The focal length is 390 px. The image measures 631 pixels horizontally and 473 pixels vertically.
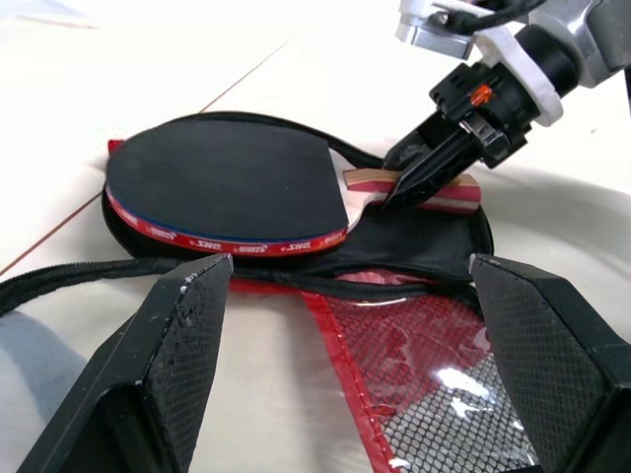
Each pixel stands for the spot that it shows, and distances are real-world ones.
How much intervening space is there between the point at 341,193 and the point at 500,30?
0.12 m

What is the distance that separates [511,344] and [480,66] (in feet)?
0.64

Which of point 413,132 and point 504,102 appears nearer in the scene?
point 504,102

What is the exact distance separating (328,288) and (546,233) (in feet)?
0.63

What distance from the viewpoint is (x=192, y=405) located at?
71 millimetres

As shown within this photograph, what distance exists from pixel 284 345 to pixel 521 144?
7.08 inches

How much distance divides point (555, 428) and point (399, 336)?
13.8 centimetres

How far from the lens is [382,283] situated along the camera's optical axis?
22.4cm

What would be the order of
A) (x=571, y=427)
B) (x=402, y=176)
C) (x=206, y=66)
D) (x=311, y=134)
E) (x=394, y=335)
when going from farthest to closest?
(x=206, y=66), (x=311, y=134), (x=402, y=176), (x=394, y=335), (x=571, y=427)

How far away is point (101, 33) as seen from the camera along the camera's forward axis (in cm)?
43.2

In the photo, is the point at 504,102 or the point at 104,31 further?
the point at 104,31

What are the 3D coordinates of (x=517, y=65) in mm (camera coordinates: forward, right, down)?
(206, 109, -93)

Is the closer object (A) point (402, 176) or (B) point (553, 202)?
(A) point (402, 176)

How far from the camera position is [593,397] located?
2.30 inches

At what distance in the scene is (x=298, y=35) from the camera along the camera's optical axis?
0.47 m

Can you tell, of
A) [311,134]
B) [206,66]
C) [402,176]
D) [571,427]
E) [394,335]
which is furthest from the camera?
[206,66]

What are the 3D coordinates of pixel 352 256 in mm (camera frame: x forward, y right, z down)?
(240, 24, 11)

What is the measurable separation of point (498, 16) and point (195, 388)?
22.1 cm

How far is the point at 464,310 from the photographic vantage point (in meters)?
0.23

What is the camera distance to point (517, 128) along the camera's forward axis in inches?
8.66

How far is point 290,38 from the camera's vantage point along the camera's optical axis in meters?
0.47

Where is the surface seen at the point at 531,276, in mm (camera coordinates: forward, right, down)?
(77, 43, 8)

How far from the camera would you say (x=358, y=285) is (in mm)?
213
